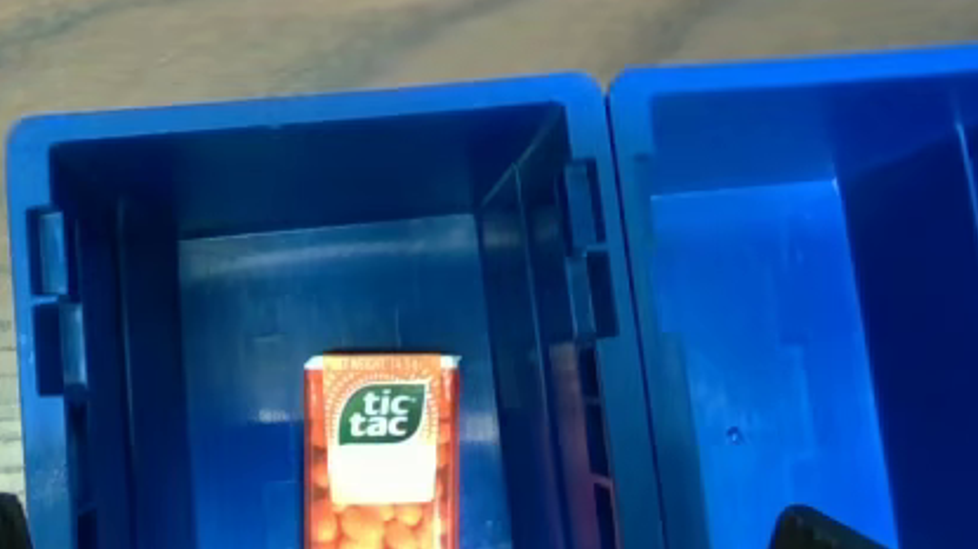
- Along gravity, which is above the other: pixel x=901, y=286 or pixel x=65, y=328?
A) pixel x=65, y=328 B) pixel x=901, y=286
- A) pixel x=65, y=328
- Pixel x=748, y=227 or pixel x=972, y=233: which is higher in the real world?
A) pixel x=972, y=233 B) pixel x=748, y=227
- A) pixel x=972, y=233
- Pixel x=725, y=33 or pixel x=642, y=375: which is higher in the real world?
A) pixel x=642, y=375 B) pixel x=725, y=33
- A) pixel x=642, y=375
